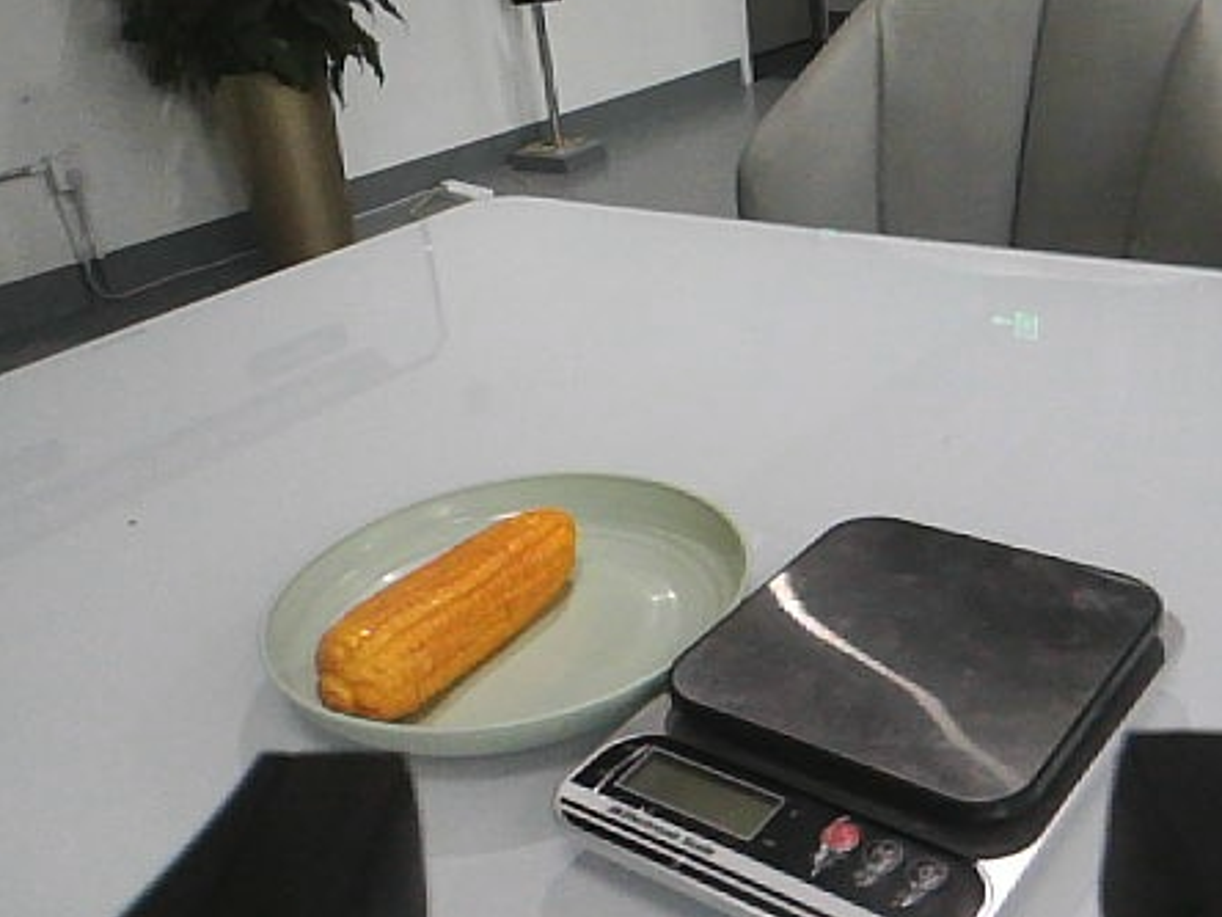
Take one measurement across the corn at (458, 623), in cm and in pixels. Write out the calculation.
Physical size ≈ 4.4 cm
Edge pixels: (418, 569), (485, 660)
Apparent size = √((485 − 418)² + (660 − 569)²) = 113 px
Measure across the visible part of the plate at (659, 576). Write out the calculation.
Physical size ≈ 19.1 cm
Edge pixels: (265, 664), (743, 569)
Apparent size = √((743 − 265)² + (664 − 569)²) = 487 px
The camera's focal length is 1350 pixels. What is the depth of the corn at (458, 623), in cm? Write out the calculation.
Depth = focal length × physical size / apparent size = 1350 × 4.4 / 113 = 52.6 cm
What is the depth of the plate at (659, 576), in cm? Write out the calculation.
Depth = focal length × physical size / apparent size = 1350 × 19.1 / 487 = 52.9 cm
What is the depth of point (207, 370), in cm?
89.9
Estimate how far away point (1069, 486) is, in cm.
64.4
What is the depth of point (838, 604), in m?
0.498
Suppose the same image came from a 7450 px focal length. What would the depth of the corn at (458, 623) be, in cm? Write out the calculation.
Depth = focal length × physical size / apparent size = 7450 × 4.4 / 113 = 290.1 cm
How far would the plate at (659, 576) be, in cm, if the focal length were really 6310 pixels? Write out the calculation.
Depth = focal length × physical size / apparent size = 6310 × 19.1 / 487 = 247.5 cm
